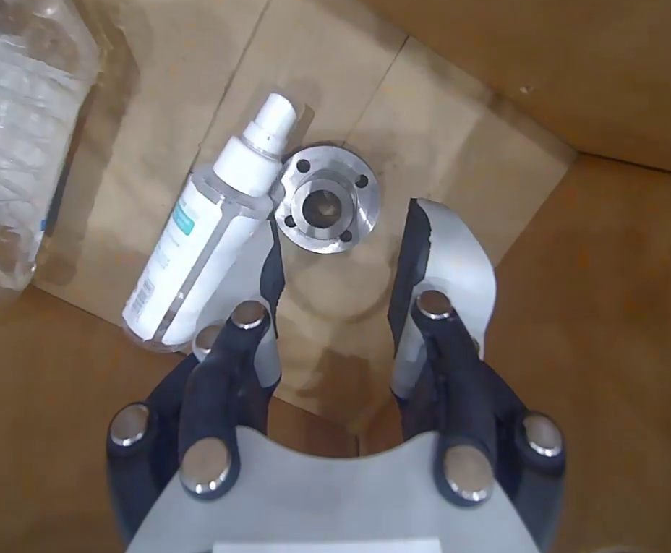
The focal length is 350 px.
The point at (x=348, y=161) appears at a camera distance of 166 mm.
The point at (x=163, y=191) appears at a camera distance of 175 mm.
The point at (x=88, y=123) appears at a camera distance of 160 mm.
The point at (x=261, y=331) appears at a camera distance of 86 mm.
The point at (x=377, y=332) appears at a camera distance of 213 mm.
